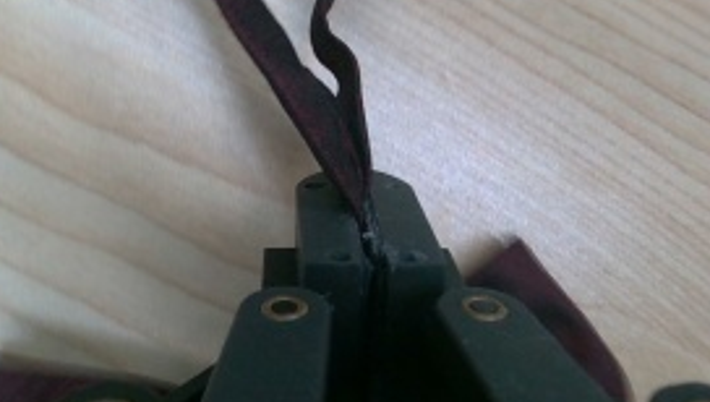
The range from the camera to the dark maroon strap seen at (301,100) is 9 cm.
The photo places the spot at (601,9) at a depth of 12 cm.
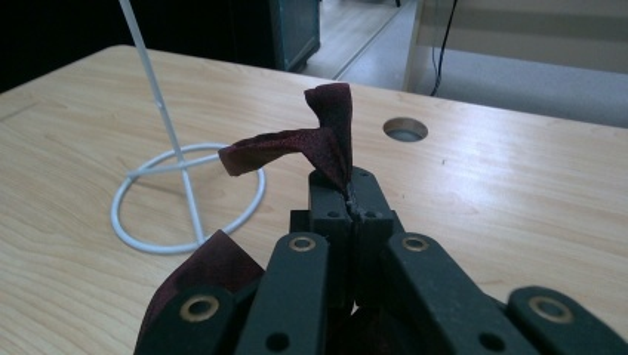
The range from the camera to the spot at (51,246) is 26 cm.
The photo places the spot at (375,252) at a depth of 8 cm.
